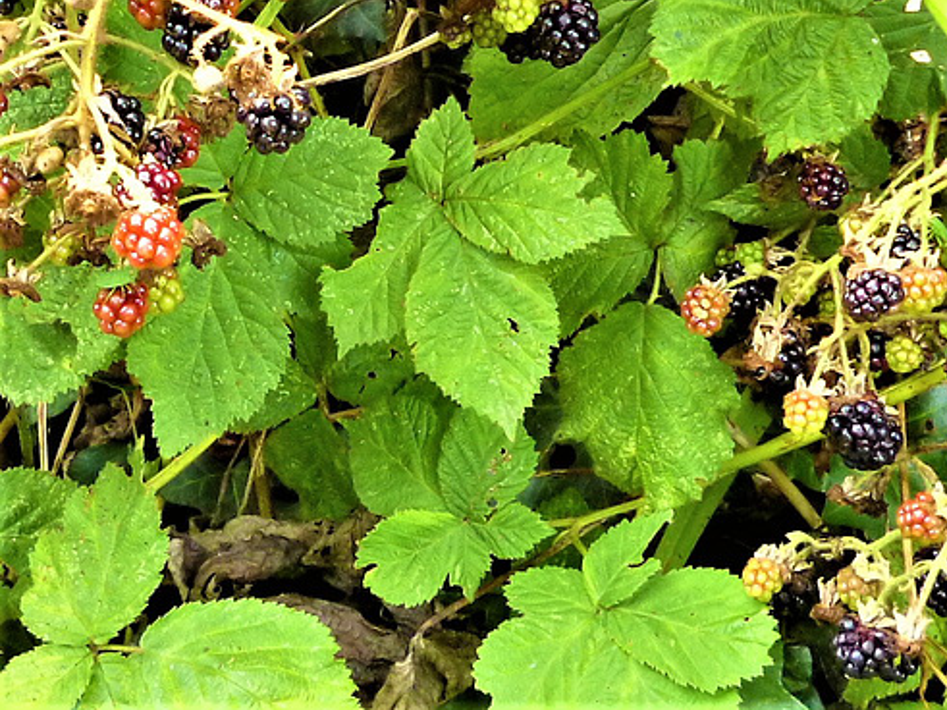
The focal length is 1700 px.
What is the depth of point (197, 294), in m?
0.451
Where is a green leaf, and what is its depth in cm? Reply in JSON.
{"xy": [780, 29], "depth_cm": 45.5}
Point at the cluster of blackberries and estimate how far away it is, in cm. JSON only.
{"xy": [556, 33], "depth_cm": 44.4}
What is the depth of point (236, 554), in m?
0.547
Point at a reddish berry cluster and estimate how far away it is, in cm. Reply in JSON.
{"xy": [149, 238], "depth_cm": 37.1}
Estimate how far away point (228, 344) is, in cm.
45.1
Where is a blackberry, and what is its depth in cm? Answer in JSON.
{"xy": [870, 653], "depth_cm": 41.5}
